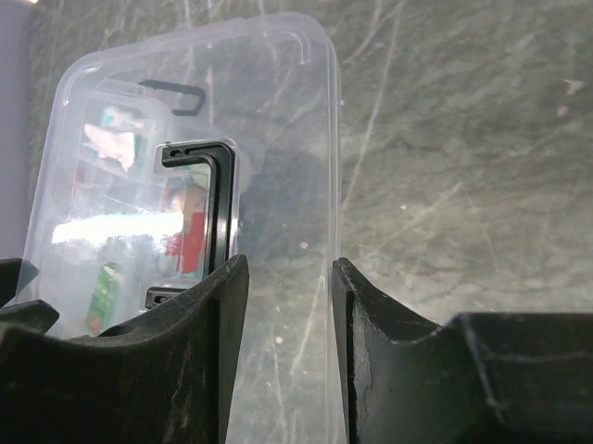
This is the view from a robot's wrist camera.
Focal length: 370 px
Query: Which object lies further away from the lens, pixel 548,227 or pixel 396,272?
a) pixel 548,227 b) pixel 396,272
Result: b
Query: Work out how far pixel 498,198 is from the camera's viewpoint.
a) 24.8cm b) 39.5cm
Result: a
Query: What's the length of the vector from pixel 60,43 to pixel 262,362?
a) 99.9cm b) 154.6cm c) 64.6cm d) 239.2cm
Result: c
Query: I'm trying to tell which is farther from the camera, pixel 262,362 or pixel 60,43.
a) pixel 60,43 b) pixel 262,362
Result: a
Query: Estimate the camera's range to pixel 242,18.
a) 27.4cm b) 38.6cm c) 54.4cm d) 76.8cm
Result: b
